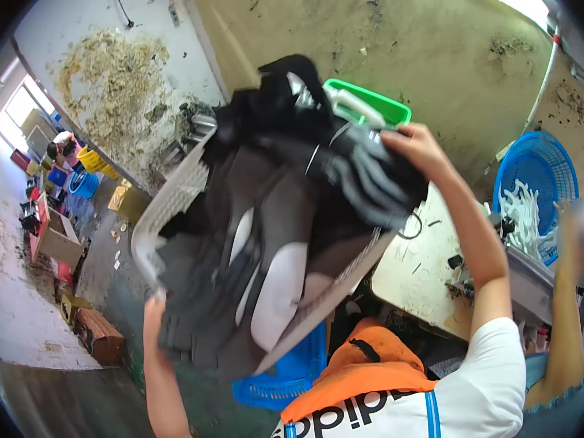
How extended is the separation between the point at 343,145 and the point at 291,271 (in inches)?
8.08

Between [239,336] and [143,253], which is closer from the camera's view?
[239,336]

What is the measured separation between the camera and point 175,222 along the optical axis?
424 mm

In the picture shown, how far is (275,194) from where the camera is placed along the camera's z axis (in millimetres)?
317

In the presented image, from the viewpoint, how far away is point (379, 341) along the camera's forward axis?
0.52m

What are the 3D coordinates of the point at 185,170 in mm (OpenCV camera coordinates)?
(-198, -91, 376)

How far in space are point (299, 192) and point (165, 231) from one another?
0.976ft

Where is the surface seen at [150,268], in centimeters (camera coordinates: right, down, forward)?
(-26.5, 9.0, 35.0)

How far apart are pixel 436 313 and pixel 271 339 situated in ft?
1.88

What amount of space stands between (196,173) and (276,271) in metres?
0.26

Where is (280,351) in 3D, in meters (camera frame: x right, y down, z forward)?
(-0.019, 0.207, 0.308)

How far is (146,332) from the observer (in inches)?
11.00

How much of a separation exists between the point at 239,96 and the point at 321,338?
93.3 cm

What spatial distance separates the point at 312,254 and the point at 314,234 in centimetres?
3.1

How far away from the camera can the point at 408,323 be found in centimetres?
109.6

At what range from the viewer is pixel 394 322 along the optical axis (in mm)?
1164

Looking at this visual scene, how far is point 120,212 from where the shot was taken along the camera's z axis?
184.1 cm

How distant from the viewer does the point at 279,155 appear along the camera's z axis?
325mm

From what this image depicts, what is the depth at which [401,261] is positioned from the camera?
2.178 ft
